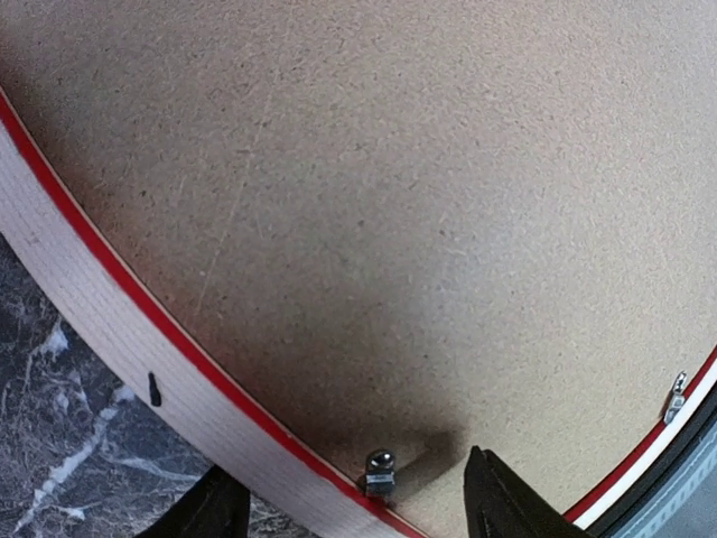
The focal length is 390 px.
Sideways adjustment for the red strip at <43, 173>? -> From here, 2.7 in left.
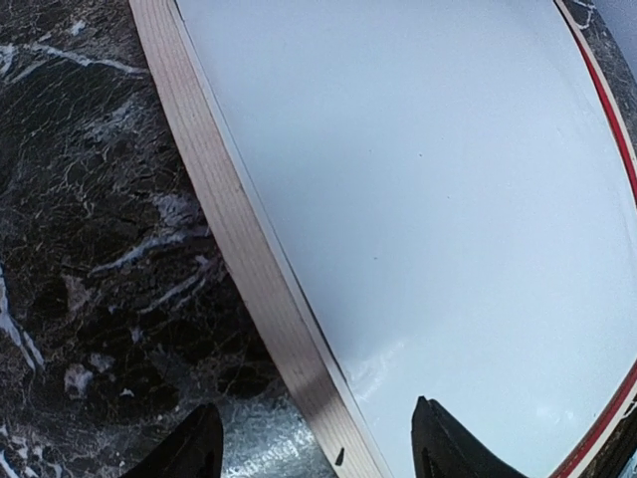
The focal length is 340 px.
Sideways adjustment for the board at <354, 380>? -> From here, 0.6 in right.
